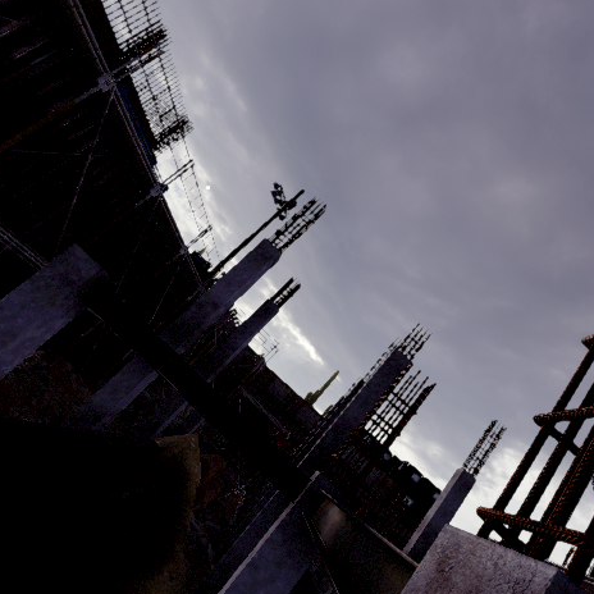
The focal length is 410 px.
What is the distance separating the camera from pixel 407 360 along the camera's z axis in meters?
11.2

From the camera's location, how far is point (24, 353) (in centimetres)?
637

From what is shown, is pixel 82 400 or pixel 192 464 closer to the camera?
pixel 192 464

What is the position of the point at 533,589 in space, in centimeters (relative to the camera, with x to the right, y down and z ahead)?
(50, 62, 82)

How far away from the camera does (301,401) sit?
1655 inches

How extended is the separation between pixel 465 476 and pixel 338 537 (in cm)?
1354

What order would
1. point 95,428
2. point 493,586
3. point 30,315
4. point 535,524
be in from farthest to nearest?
point 95,428, point 30,315, point 535,524, point 493,586

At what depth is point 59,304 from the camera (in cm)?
621

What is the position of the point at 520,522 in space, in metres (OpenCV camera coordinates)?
(0.62, 0.63, 1.08)

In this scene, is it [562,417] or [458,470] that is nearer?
[562,417]

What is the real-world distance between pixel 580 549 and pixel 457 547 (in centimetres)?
39

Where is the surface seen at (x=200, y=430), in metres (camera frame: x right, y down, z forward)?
(-5.09, 7.24, 22.09)

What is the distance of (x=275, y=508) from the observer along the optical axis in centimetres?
973

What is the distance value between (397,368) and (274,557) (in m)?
6.86

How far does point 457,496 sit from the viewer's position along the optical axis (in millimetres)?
14526

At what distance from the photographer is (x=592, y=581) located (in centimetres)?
1065

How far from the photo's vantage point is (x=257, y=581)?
4983 millimetres

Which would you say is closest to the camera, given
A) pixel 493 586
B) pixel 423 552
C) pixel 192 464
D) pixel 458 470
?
pixel 493 586

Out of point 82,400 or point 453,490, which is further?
point 82,400

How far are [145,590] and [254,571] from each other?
5192mm

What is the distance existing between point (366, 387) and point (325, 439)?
1.74 metres

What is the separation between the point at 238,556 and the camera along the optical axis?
935 centimetres

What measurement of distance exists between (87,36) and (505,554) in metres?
10.5
